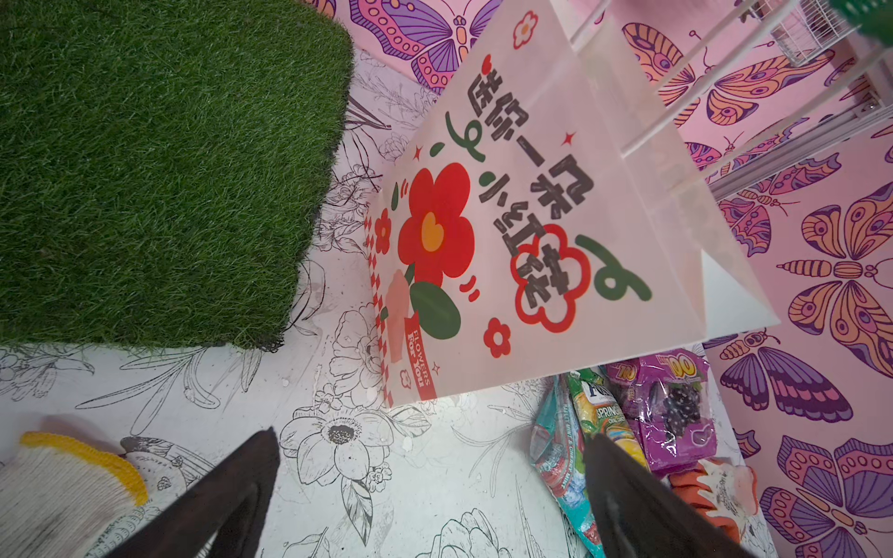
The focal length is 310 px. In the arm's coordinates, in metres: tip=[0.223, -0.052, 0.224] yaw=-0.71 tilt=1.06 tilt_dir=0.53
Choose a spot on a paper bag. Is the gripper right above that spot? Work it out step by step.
Paper bag: at (531, 217)
Spot straight below the gripper: (304, 454)
Offset right in the image: about 0.060 m
Offset up in the image: about 0.104 m
Image right, in the arm's axes = (cos(yaw), sin(yaw)) = (cos(-0.71), sin(-0.71)) = (0.758, -0.652)
Image up, in the arm's axes = (-sin(yaw), cos(yaw)) = (0.652, 0.758)
Move = offset right * image right + offset up * image up = 0.060 * (0.758, -0.652) + 0.104 * (0.652, 0.758) = (0.113, 0.040) m
Target = tip + move = (0.223, -0.052) + (0.113, 0.040) = (0.336, -0.012) m
Distance to move = sqrt(0.113^2 + 0.040^2) = 0.120 m
Lined up (within 0.02 m)? 0.120 >= 0.02, so no
